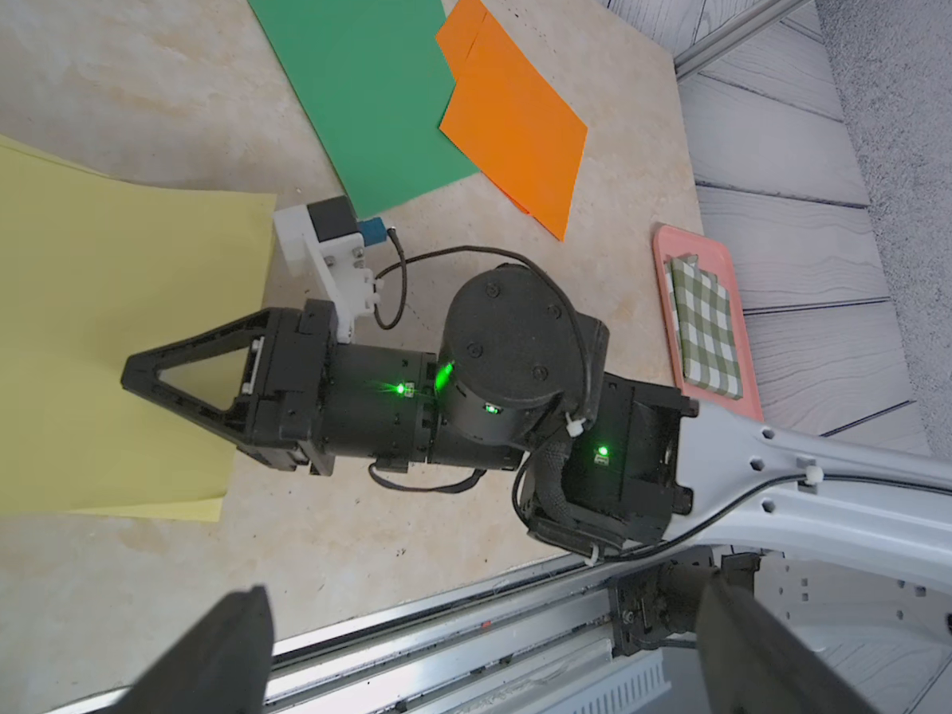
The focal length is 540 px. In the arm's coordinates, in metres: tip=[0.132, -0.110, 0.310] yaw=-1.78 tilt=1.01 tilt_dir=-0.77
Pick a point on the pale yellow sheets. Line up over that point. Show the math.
Pale yellow sheets: at (4, 336)
Going straight down, the gripper lands at: (140, 524)
Offset right in the image ≈ -0.081 m
Offset up in the image ≈ 0.091 m
Image right, in the arm's axes = (cos(yaw), sin(yaw)) = (cos(-1.78), sin(-1.78)) = (-0.208, -0.978)
Image up, in the arm's axes = (-sin(yaw), cos(yaw)) = (0.978, -0.208)
Move = offset right × image right + offset up × image up = -0.081 × (-0.208, -0.978) + 0.091 × (0.978, -0.208) = (0.106, 0.060) m
New position = tip + move = (0.132, -0.110) + (0.106, 0.060) = (0.238, -0.050) m
Distance to move = √(0.106² + 0.060²) = 0.122 m
Lined up to begin with (within 0.02 m)? 0.122 ≥ 0.02, so no
